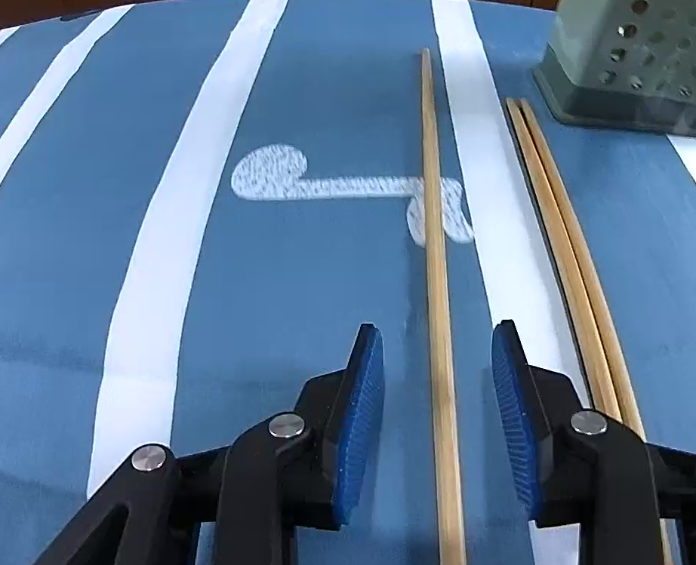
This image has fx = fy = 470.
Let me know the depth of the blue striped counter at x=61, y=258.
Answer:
164 millimetres
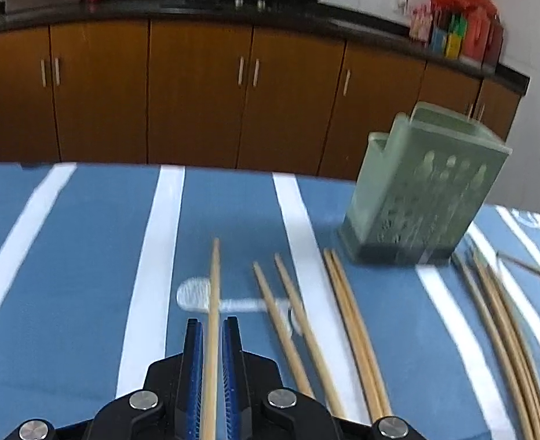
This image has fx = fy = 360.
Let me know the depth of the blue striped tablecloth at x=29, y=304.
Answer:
211 millimetres
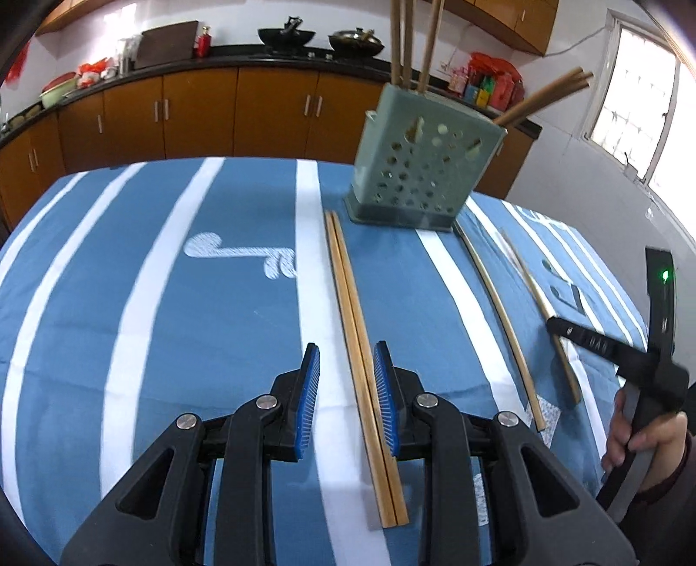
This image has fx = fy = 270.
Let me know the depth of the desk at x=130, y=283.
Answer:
157 millimetres
